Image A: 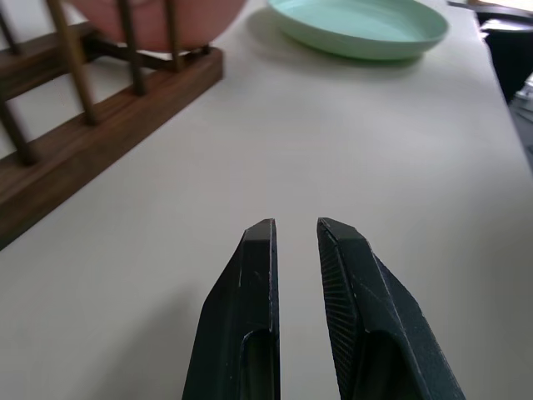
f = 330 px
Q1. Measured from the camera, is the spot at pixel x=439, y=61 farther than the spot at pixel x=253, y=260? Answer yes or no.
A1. yes

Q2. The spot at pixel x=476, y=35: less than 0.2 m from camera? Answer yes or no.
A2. no

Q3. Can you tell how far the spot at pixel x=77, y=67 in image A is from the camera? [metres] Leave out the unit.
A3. 0.159

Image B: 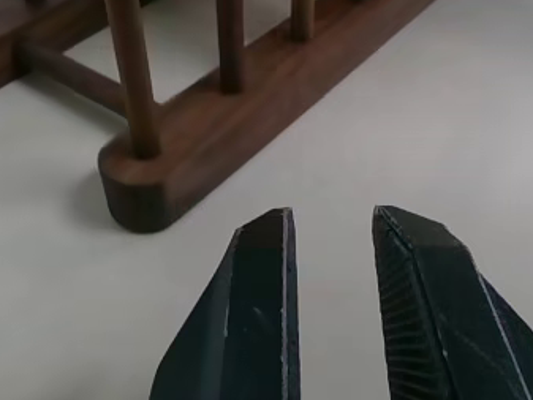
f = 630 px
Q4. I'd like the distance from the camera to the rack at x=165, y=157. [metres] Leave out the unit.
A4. 0.184

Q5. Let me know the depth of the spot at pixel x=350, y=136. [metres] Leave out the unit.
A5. 0.222

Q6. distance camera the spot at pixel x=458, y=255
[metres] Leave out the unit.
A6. 0.078

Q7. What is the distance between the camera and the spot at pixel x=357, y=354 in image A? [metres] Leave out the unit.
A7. 0.061

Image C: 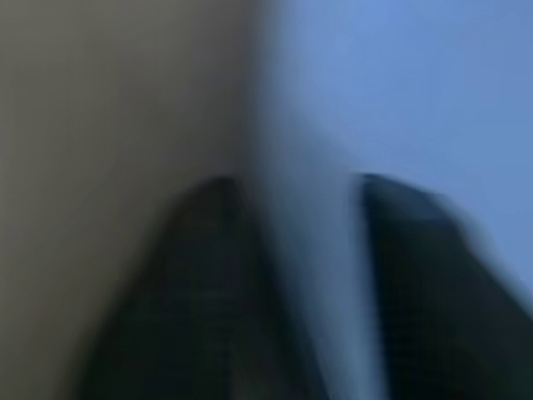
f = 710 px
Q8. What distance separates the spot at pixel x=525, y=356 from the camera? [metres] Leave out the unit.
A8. 0.071

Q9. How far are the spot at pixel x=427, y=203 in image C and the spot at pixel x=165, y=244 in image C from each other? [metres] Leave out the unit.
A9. 0.032

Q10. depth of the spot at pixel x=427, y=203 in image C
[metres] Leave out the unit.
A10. 0.088

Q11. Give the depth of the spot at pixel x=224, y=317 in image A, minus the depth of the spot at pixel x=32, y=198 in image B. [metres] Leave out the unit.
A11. -0.136

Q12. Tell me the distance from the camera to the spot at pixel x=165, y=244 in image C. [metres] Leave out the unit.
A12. 0.081

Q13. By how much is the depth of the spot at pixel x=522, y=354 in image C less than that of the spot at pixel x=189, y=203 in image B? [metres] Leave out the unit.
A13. 0.121

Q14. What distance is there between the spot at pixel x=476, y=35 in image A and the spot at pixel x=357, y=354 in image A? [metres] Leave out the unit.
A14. 0.489

